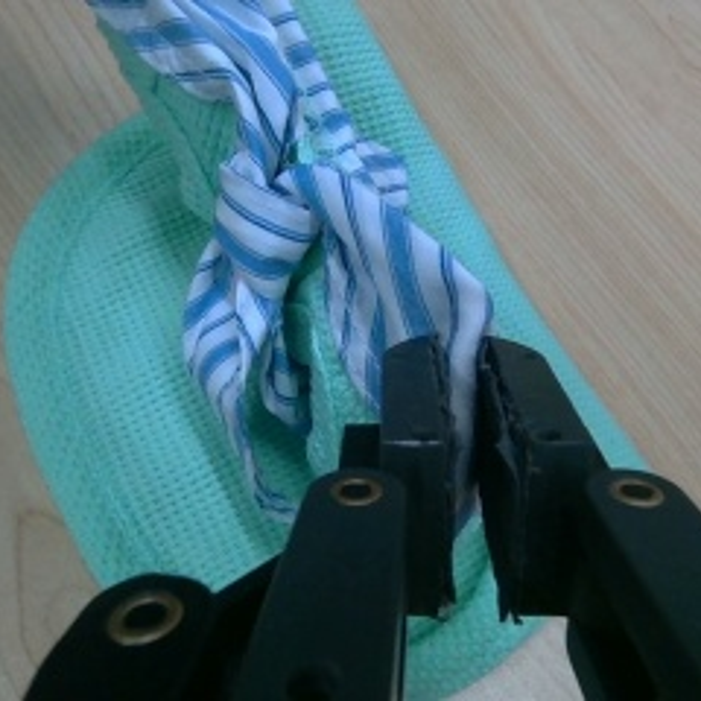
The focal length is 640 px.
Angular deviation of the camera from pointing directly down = 26°
